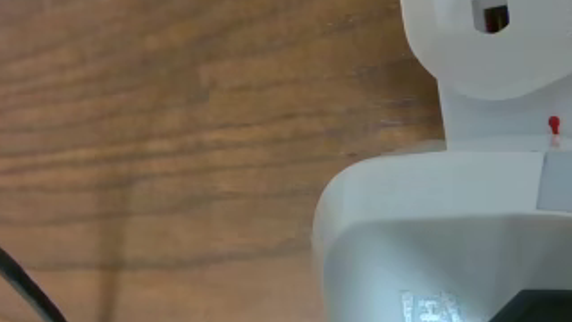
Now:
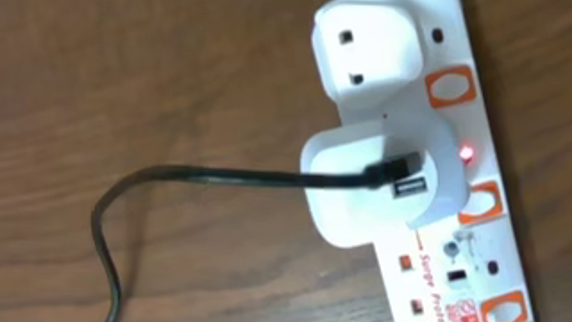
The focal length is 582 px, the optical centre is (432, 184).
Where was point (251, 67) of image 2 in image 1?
out of view
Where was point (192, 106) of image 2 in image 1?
[191, 46]
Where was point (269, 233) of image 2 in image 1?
[302, 298]
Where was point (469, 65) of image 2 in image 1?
out of view
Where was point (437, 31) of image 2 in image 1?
out of view
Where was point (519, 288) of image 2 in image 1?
out of view
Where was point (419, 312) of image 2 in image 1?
out of view
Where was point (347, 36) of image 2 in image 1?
out of view
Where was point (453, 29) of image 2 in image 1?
out of view
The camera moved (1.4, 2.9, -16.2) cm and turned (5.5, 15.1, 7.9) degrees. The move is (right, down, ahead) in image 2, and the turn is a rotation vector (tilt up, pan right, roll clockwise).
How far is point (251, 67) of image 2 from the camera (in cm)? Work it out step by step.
Same point in image 1: out of view, so can't triangulate
Depth by eye: about 29.6 cm
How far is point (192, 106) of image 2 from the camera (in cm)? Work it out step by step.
Same point in image 1: (191, 46)
Lens distortion: small
Corrected for the turn = (191, 46) rotated by (-5.5, -15.1, -7.9) degrees = (-26, 137)
Disparity in x = -26 - 192 = -218 px
Pixels from centre = -26 - 432 = -458 px
Depth = (focal length * move right - pixels from centre * move ahead) / disparity = (582 * 1.4 - (-458) * (-16.2)) / (-218) = (814.8 - 7419.6) / (-218) = -6604.8 / (-218) = 30.3 cm
